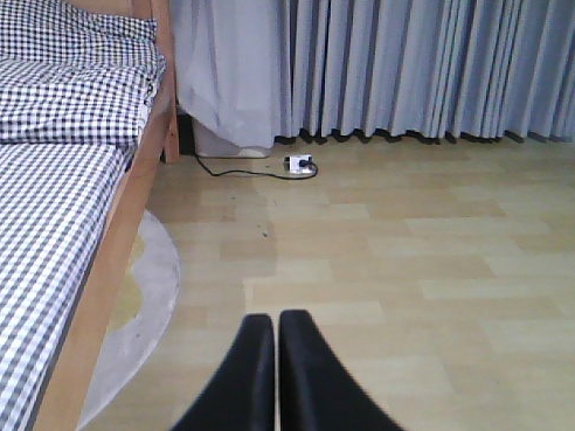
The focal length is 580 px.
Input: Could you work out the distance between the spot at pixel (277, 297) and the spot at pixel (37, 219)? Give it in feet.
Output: about 2.6ft
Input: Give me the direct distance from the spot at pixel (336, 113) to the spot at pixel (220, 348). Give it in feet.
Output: about 4.8ft
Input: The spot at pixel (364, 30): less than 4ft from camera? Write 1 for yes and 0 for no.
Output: 0
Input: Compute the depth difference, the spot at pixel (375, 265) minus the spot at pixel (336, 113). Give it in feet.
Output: about -2.7ft
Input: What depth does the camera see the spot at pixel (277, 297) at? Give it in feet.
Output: about 5.4ft
